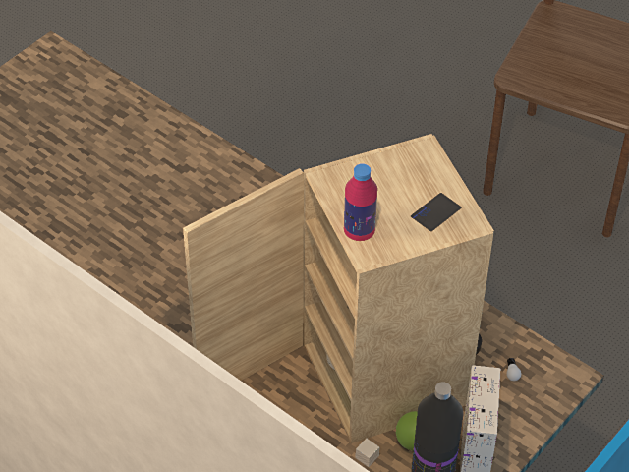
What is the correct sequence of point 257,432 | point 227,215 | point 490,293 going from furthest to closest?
point 490,293 > point 227,215 > point 257,432

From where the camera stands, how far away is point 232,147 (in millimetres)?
3722

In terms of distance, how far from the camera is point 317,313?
3.210 m

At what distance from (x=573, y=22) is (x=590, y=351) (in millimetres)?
967

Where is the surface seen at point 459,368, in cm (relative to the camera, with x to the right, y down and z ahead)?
(29.4, 26.8, 311.9)

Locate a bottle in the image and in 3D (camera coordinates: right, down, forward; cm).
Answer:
[360,205], at (8.1, -5.5, 273.1)

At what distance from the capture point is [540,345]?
3.341m

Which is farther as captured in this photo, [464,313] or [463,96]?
[463,96]

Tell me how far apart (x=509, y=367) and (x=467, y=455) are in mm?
324

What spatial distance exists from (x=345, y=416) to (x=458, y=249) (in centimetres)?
56.1

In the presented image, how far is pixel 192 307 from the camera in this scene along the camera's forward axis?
9.806ft

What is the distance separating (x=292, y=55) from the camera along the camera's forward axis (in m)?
5.053

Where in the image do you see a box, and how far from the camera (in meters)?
(481,420), 2.962 meters

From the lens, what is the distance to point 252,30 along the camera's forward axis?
16.831 ft

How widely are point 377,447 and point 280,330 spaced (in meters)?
0.326

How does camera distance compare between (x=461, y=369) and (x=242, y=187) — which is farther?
(x=242, y=187)

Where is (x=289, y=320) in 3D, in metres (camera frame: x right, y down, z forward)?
(-0.053, 0.177, 3.230)

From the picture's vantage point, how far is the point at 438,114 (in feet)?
16.008

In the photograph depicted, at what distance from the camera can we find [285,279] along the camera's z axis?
10.236 ft
